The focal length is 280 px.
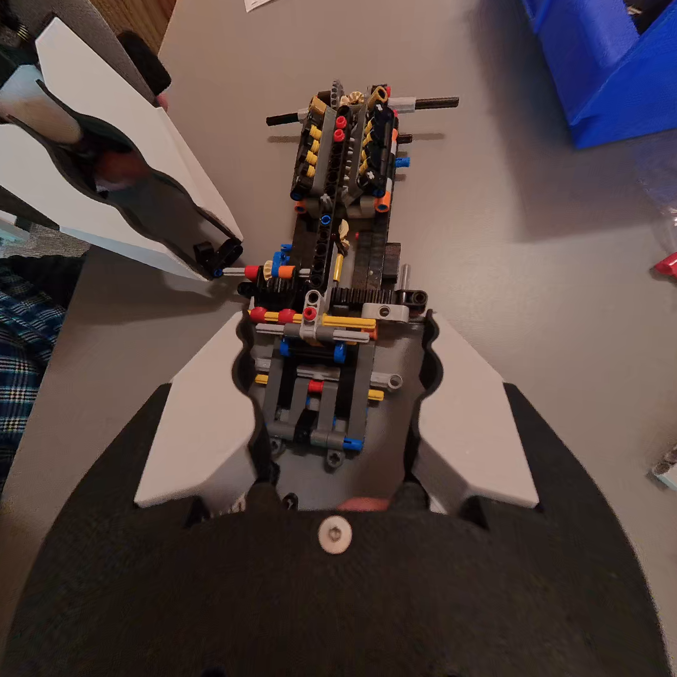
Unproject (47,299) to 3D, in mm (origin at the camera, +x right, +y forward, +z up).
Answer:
(-296, 289, 39)

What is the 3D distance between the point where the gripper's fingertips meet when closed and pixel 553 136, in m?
0.160

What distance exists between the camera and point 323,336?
130 mm

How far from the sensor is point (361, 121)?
5.87 inches

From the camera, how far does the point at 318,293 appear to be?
0.134m

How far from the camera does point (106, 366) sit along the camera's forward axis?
184 millimetres

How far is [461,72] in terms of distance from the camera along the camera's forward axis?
7.19 inches

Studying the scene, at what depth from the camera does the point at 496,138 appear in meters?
0.169

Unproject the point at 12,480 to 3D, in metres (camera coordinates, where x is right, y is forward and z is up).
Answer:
(-0.205, 0.178, -0.089)

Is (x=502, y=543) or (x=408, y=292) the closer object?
(x=502, y=543)

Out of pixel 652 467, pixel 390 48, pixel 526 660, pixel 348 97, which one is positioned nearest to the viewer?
pixel 526 660

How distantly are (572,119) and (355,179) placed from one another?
103 mm

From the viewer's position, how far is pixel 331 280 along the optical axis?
0.146 meters

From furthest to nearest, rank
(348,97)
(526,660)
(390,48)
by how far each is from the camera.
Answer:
(390,48) > (348,97) > (526,660)

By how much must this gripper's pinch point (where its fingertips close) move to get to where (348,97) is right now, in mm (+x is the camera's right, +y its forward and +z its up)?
(5, 8, 122)

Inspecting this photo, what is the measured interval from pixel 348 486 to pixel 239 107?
0.265 metres

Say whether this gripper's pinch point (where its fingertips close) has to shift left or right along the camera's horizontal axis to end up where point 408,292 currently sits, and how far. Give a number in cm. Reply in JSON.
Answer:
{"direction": "right", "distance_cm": 3.3}

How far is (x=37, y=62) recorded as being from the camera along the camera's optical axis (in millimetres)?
119

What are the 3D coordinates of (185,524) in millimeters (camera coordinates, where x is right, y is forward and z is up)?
(-29, 54, -35)

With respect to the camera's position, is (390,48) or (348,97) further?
(390,48)

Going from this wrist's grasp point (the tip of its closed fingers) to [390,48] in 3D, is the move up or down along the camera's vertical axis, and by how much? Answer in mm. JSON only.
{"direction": "up", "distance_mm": 185}

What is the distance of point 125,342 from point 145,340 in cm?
1.5

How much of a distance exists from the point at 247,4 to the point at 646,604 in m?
0.382

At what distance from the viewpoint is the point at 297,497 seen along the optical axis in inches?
5.76

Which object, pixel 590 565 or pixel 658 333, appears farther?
pixel 658 333

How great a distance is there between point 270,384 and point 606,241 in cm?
18.9

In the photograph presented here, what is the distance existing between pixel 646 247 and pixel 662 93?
0.066 m
